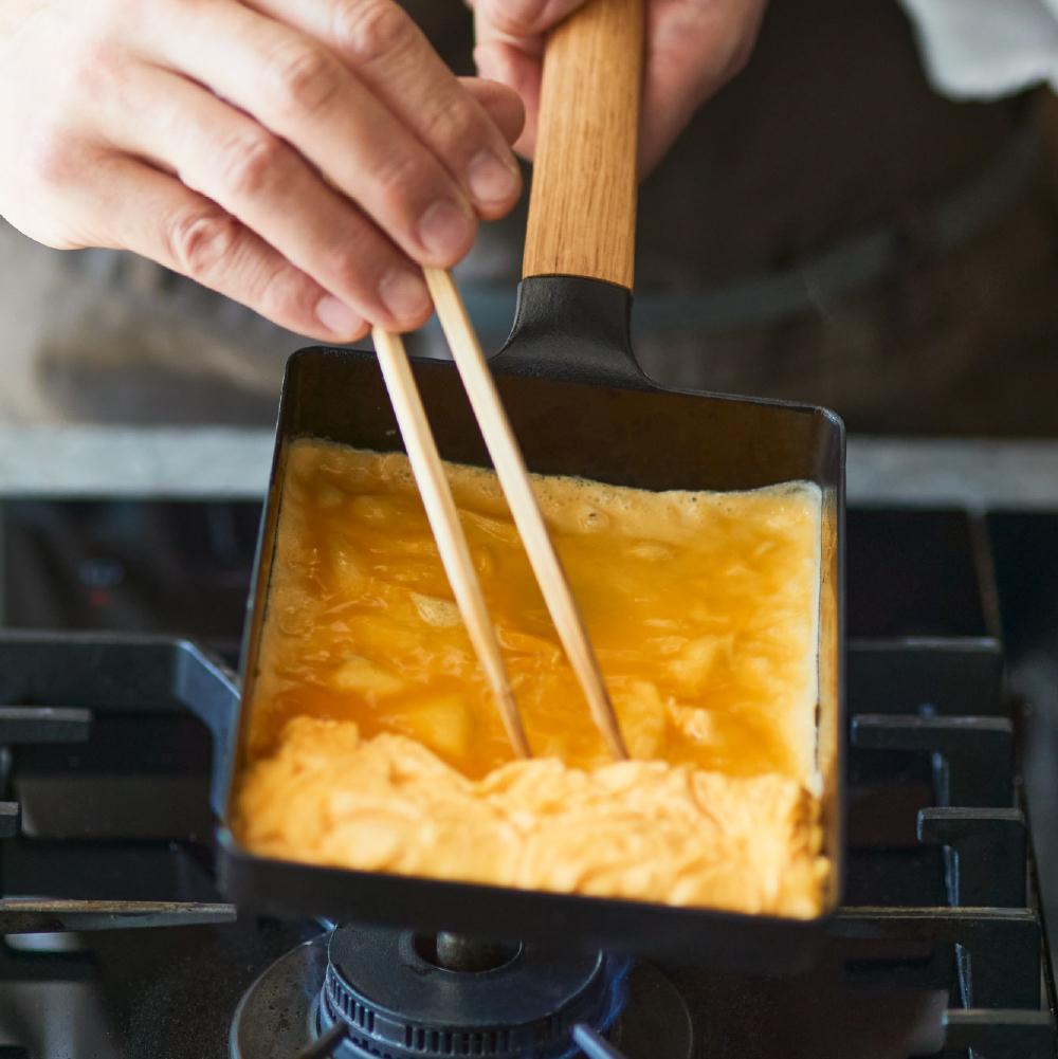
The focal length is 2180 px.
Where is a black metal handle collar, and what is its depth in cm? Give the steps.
Position in the image: (572, 332)
Edge pixels: (514, 320), (632, 347)
Apparent size = √((632 − 514)² + (347 − 320)²) = 121 px
Real size ≈ 3.4 cm
Distance = focal length × real size / apparent size = 2180 × 3.4 / 121 = 61.3 cm
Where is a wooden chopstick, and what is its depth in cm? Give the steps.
Position in the image: (525, 505)
Edge pixels: (432, 268), (619, 755)
Apparent size = √((619 − 432)² + (755 − 268)²) = 522 px
Real size ≈ 13.1 cm
Distance = focal length × real size / apparent size = 2180 × 13.1 / 522 = 54.7 cm
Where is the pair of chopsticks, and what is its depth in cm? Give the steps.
Position in the image: (515, 500)
Edge pixels: (426, 272), (614, 755)
Apparent size = √((614 − 426)² + (755 − 272)²) = 518 px
Real size ≈ 13.0 cm
Distance = focal length × real size / apparent size = 2180 × 13.0 / 518 = 54.7 cm
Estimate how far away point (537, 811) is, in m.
0.521
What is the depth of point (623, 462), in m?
0.638
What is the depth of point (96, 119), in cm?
57.7
